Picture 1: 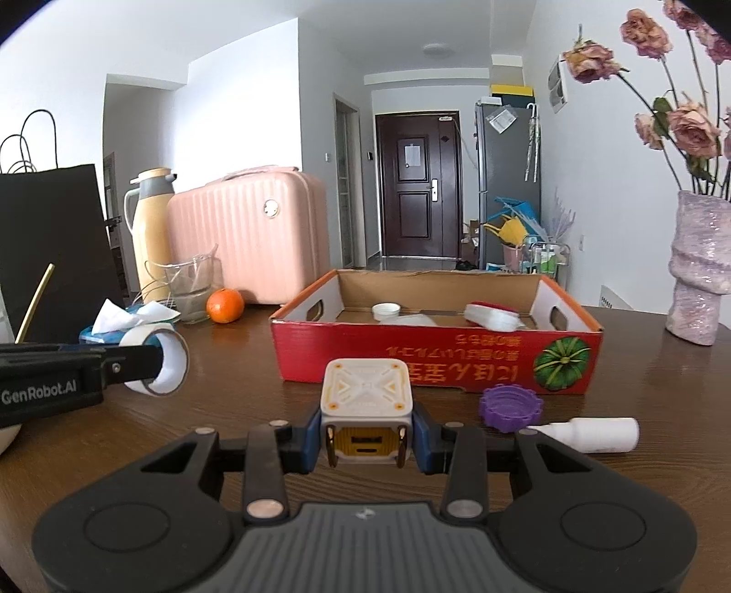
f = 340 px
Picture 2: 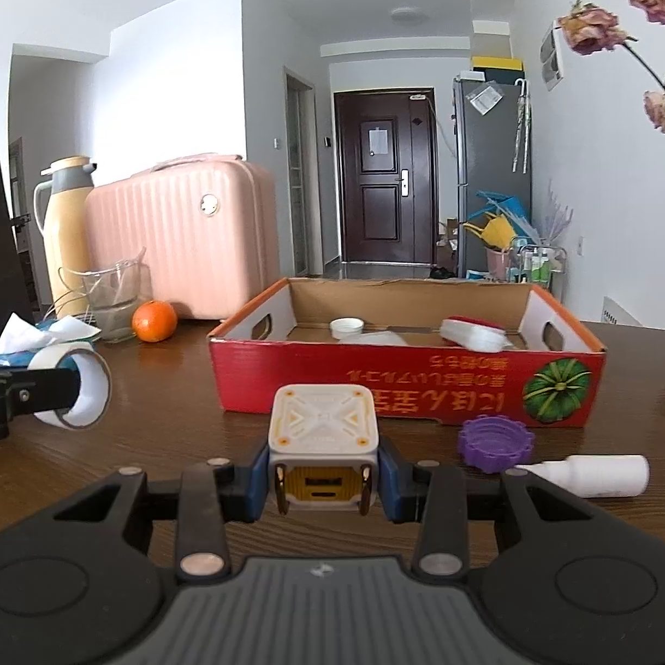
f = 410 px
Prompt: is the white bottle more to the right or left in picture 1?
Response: Right.

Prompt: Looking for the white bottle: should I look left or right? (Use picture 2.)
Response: Right.

